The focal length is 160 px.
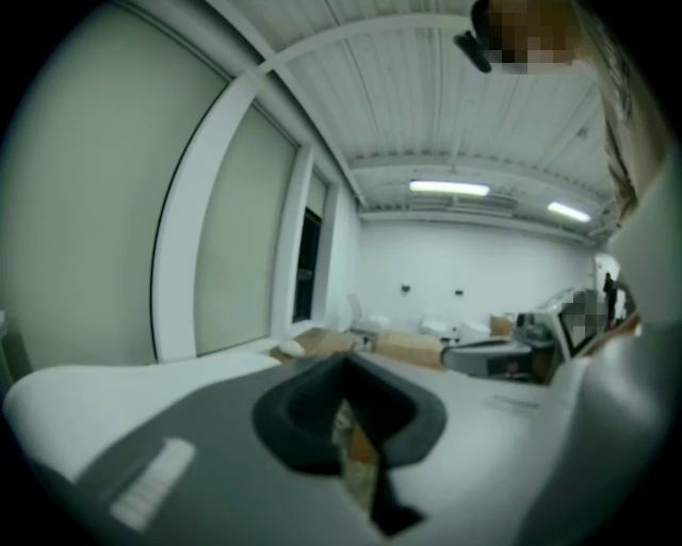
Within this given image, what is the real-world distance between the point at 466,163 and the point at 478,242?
192.4 cm

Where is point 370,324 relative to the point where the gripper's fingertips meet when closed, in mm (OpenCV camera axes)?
(390, 666, 2036)

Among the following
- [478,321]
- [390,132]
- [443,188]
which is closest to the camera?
[390,132]

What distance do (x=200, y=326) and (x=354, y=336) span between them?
1306 millimetres

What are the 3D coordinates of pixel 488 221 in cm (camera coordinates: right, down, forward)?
(285.5, -100.5, 239.6)

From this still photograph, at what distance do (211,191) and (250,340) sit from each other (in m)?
1.24

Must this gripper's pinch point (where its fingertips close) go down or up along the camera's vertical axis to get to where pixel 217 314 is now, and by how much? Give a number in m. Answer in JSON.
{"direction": "down", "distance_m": 0.247}

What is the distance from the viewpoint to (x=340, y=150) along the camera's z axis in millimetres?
1748

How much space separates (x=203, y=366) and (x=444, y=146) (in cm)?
316.1

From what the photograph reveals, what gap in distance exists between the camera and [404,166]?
1.85 meters

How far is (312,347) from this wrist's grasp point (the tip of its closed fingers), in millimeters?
1192

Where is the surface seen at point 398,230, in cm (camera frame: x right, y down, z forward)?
(123.6, -92.2, 335.0)

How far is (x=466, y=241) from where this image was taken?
2.85 m

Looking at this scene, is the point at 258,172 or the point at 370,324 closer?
the point at 258,172

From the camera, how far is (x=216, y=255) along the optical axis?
0.96m

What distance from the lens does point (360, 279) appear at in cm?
352.4

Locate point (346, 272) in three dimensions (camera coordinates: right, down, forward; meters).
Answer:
(0.095, -0.007, 2.897)

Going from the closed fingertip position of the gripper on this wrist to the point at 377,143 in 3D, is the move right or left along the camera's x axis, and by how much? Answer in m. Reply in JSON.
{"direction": "right", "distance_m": 0.468}

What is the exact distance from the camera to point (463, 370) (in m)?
0.14

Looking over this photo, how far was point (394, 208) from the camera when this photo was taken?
3430 mm

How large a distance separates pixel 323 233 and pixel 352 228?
884 mm

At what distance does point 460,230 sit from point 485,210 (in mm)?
694

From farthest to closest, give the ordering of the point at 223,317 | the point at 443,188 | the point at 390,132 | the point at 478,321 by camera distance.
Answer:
the point at 478,321
the point at 443,188
the point at 390,132
the point at 223,317

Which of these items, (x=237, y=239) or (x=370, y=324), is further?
(x=370, y=324)

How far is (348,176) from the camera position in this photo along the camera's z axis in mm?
2269

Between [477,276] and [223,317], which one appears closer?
[223,317]

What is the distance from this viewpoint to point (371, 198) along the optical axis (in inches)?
126.54
